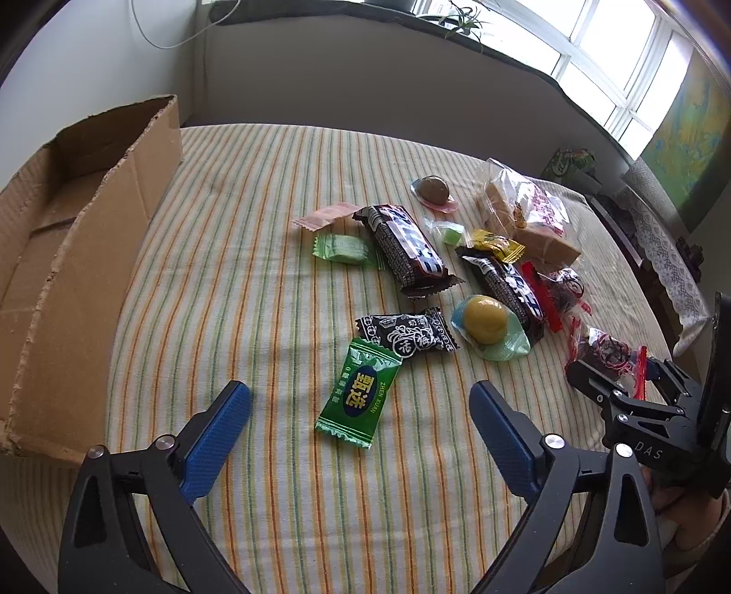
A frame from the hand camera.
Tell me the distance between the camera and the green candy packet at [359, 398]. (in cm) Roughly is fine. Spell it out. Eleven centimetres.
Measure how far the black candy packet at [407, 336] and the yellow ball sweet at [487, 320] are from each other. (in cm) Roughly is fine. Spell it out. Five centimetres.
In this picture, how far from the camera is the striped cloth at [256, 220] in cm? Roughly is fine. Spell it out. Seventeen centimetres.
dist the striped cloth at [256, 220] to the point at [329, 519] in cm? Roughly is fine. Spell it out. Seventeen centimetres.
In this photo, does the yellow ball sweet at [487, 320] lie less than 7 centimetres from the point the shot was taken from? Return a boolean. False
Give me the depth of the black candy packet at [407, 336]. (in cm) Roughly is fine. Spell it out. Thirteen centimetres.
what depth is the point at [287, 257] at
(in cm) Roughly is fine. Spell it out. Sixteen centimetres.
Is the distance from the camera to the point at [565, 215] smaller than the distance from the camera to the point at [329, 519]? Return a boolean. False
